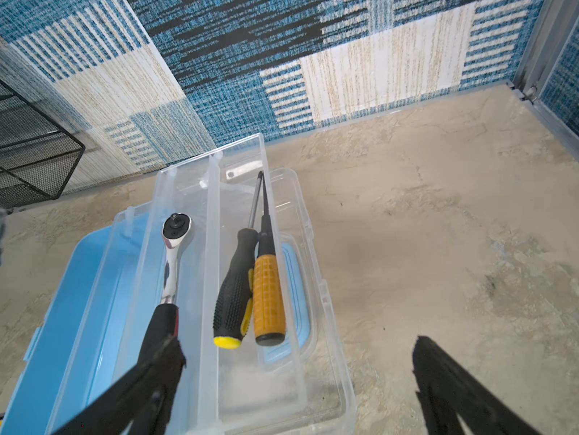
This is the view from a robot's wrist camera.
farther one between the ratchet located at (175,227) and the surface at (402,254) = surface at (402,254)
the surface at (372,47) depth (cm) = 37.3
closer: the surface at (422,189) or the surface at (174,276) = surface at (174,276)
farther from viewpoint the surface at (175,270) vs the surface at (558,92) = surface at (558,92)
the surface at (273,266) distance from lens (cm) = 17.6
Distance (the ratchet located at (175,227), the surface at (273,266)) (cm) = 10.9
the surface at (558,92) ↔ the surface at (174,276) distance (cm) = 56.8
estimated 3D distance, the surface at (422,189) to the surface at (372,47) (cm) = 22.6
